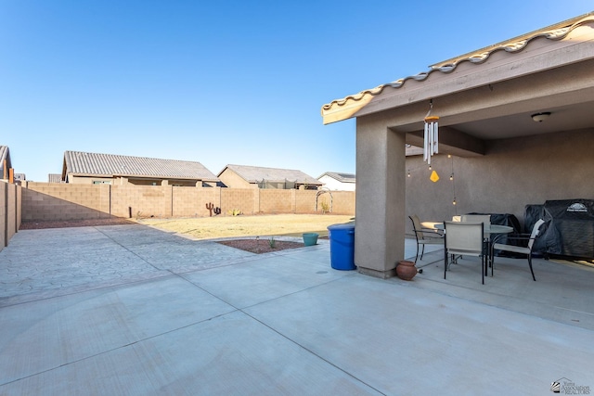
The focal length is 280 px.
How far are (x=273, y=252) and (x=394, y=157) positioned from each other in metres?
3.88

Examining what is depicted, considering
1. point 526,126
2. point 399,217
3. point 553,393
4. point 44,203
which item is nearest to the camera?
point 553,393

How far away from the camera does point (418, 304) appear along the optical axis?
3.70 meters

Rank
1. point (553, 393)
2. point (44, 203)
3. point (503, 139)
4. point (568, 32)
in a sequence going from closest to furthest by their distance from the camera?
point (553, 393)
point (568, 32)
point (503, 139)
point (44, 203)

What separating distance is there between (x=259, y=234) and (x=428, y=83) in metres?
8.70

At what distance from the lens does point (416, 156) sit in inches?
362

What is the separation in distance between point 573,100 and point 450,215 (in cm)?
557

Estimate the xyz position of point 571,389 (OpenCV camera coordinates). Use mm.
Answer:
(2005, 1404, 2018)

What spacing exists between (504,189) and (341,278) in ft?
19.1

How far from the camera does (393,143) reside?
4969 mm

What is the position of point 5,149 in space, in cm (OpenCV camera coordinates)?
(-1500, -248, 1419)

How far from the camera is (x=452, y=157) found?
845 centimetres

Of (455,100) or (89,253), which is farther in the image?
(89,253)

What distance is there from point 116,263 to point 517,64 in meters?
7.68

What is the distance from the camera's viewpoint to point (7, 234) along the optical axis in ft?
26.8

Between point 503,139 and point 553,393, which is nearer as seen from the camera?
point 553,393

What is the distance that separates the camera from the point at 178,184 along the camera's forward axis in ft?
87.5

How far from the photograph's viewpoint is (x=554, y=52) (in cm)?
294

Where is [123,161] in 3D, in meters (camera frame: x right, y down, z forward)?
(-15.97, -3.34, 25.47)

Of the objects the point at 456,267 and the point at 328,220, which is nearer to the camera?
the point at 456,267

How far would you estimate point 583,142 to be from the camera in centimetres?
640

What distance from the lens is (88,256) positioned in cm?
675

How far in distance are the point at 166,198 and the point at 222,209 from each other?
3893 millimetres
